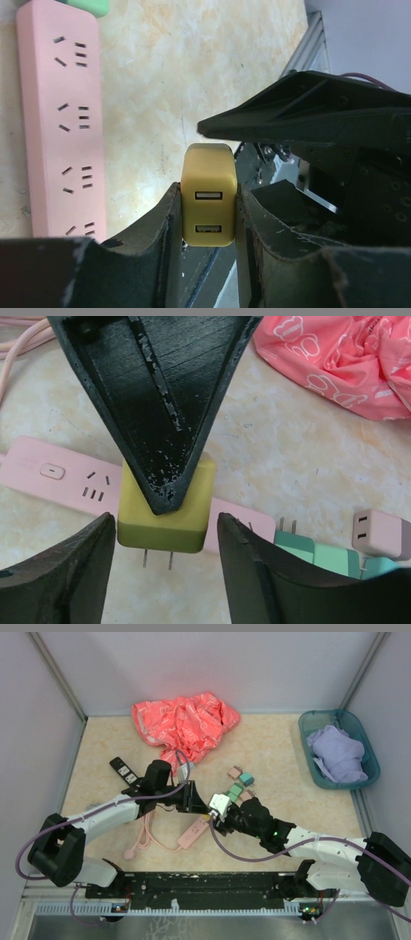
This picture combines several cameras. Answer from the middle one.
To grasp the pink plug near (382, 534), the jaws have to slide right.
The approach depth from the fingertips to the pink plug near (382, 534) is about 0.059 metres.
